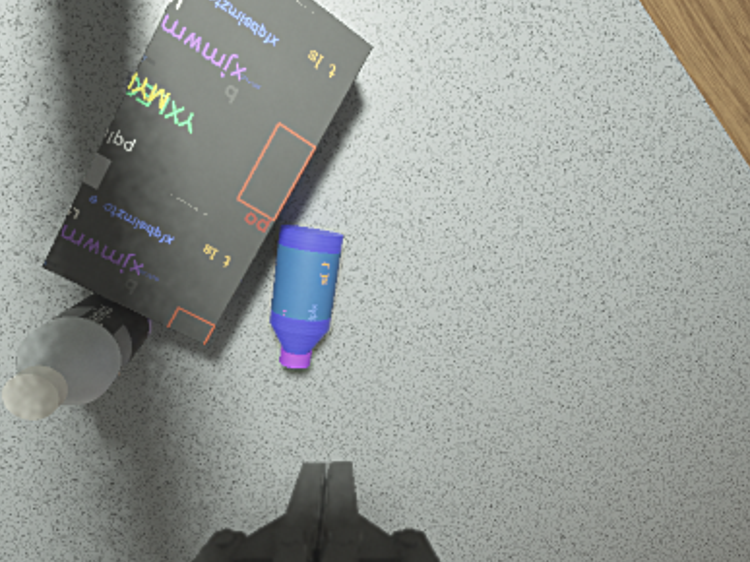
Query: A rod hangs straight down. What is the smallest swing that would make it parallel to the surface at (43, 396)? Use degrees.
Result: 90°.
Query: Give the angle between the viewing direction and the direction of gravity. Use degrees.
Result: 18°.
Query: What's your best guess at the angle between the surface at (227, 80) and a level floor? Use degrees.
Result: 0°.
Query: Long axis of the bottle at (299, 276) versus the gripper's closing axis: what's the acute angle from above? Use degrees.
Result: 79°.
